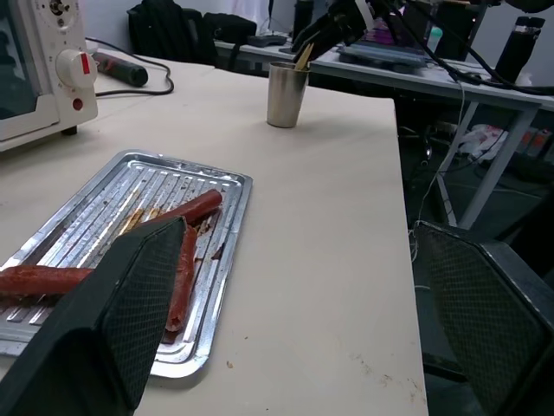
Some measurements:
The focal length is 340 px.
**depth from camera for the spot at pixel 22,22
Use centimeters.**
30.5 cm

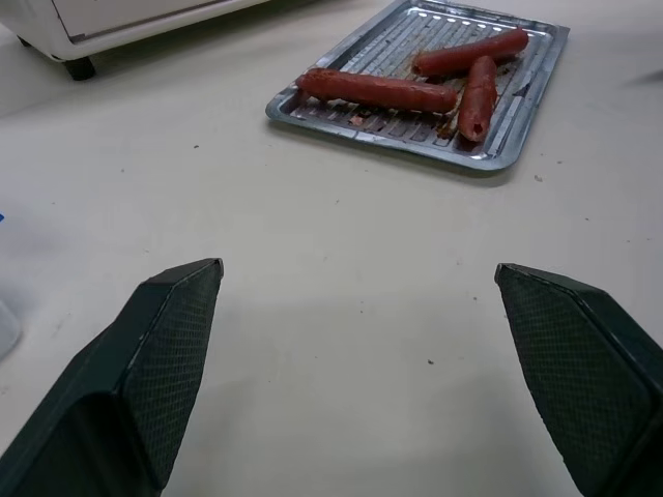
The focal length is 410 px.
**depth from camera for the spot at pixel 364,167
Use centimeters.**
19.3 cm

